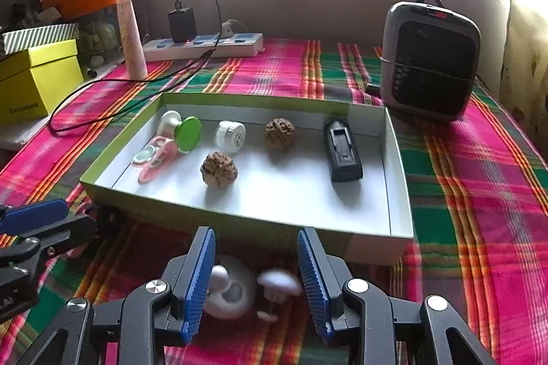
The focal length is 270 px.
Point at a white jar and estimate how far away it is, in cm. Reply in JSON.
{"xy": [230, 135], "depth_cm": 23.5}
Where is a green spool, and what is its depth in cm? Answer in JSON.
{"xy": [180, 131], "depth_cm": 24.1}
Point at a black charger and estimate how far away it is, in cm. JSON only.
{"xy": [342, 151], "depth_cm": 21.4}
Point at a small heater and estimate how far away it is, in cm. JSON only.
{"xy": [430, 60], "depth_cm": 23.1}
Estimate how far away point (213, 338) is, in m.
0.13
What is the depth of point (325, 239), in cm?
14.9
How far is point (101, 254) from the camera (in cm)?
17.8
